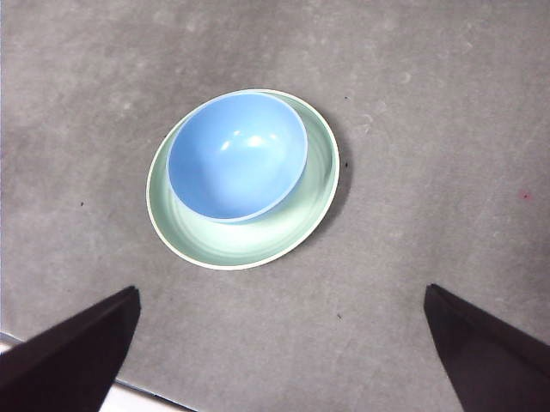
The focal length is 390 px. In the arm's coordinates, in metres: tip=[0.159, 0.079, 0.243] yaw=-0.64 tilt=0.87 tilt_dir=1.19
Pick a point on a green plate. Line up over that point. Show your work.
Green plate: pixel (249, 244)
Spot straight below the gripper: (360, 358)
Gap right in the image: about -0.096 m
Gap up in the image: about 0.103 m
Image right, in the arm's axes = (cos(yaw), sin(yaw)) = (cos(-0.64), sin(-0.64)) = (0.802, -0.597)
Image up, in the arm's axes = (-sin(yaw), cos(yaw)) = (0.597, 0.802)
Move = gap right * image right + gap up * image up = -0.096 * (0.802, -0.597) + 0.103 * (0.597, 0.802) = (-0.016, 0.140) m
Goal = tip + move = (0.159, 0.079) + (-0.016, 0.140) = (0.143, 0.219) m
Length of the move = sqrt((-0.016)^2 + 0.140^2) = 0.141 m
Already lined up (within 0.02 m)? 0.141 >= 0.02, so no
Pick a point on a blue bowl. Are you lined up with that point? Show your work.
Blue bowl: pixel (237, 154)
Spot straight below the gripper: (360, 358)
Gap right in the image: about -0.113 m
Gap up in the image: about 0.207 m
Image right, in the arm's axes = (cos(yaw), sin(yaw)) = (cos(-0.64), sin(-0.64)) = (0.802, -0.597)
Image up, in the arm's axes = (-sin(yaw), cos(yaw)) = (0.597, 0.802)
Move = gap right * image right + gap up * image up = -0.113 * (0.802, -0.597) + 0.207 * (0.597, 0.802) = (0.033, 0.233) m
Goal = tip + move = (0.159, 0.079) + (0.033, 0.233) = (0.192, 0.312) m
Length of the move = sqrt(0.033^2 + 0.233^2) = 0.235 m
Lined up (within 0.02 m)? 0.235 >= 0.02, so no
